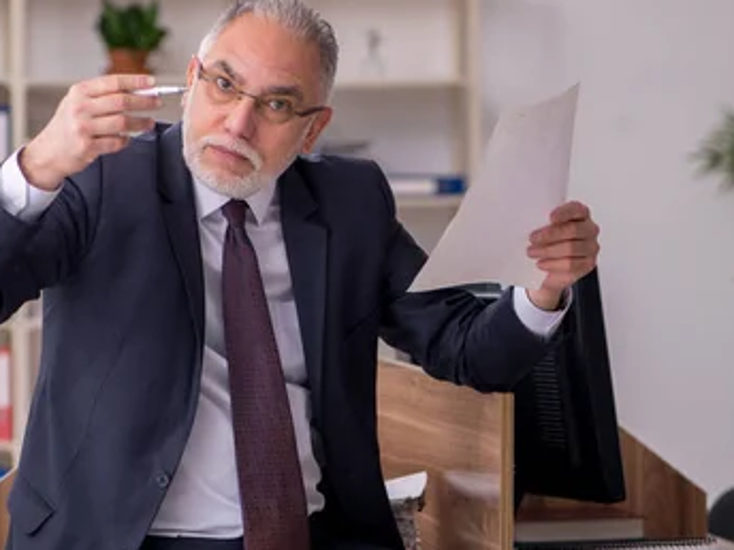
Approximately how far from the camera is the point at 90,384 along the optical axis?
8.34 feet

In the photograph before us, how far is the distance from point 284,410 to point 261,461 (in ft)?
0.26

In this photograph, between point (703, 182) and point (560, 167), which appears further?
point (703, 182)

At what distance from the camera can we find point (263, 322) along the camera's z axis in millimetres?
2633

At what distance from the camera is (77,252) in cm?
256

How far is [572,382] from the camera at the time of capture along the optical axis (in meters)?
2.85

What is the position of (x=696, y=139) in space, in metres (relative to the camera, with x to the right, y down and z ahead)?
(1.34, -0.55, 7.89)

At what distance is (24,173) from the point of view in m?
2.38

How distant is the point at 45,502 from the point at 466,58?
5176mm

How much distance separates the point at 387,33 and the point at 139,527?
540 cm

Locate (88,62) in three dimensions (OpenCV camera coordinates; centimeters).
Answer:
(-107, -81, 756)

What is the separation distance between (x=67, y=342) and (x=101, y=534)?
26 cm

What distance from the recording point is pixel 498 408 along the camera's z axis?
269 cm

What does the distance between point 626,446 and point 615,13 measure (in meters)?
4.78

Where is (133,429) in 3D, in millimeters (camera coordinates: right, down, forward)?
(-299, 198, 2517)

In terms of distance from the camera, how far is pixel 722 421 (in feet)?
26.3

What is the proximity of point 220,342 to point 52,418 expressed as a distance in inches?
9.8

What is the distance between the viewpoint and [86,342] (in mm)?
2560

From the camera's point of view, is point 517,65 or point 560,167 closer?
point 560,167

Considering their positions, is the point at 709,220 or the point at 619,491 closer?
the point at 619,491

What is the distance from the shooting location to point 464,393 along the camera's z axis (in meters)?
2.84
